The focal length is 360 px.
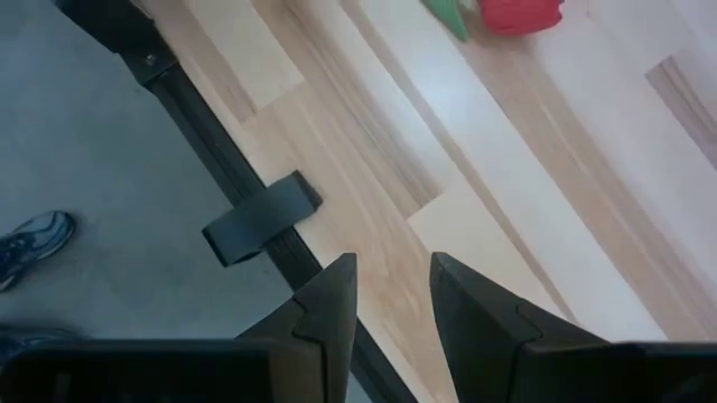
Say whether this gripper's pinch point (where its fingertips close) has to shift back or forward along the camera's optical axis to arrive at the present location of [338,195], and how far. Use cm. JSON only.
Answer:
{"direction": "forward", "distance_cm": 10.1}

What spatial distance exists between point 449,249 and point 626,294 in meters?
0.111

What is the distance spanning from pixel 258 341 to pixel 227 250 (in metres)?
0.173

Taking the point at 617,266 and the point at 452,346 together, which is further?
the point at 617,266

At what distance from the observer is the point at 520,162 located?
0.714ft

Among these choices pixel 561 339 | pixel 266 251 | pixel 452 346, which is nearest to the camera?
pixel 561 339

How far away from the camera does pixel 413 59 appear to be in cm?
21.9

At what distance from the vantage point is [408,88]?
0.712ft

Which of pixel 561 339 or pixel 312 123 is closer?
pixel 561 339

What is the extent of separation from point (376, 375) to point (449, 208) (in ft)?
0.341

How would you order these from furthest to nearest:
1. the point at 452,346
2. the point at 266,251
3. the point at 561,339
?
the point at 266,251
the point at 452,346
the point at 561,339

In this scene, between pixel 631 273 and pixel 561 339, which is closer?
pixel 561 339

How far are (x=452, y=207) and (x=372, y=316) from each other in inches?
3.06

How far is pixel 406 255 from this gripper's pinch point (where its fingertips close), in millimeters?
103

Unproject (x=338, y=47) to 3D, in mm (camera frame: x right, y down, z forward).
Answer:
(-12, -93, 217)

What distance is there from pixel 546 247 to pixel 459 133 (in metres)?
0.085

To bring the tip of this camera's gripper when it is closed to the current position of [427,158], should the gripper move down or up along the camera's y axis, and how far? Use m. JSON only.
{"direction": "up", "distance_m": 0.045}

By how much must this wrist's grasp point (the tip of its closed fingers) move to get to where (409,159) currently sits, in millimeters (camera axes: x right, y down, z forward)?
(19, -44, 105)

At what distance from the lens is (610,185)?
220 mm

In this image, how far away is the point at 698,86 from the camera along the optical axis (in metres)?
0.227

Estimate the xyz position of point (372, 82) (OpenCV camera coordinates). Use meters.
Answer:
(0.008, -0.072, 0.216)

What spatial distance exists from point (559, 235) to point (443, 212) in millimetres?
72

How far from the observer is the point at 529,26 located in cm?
20.5

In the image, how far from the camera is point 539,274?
8.41 inches

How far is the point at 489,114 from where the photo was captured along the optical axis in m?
0.219

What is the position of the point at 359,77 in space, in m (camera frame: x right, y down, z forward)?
(0.000, -0.074, 0.216)

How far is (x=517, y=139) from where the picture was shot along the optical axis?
21.9 centimetres
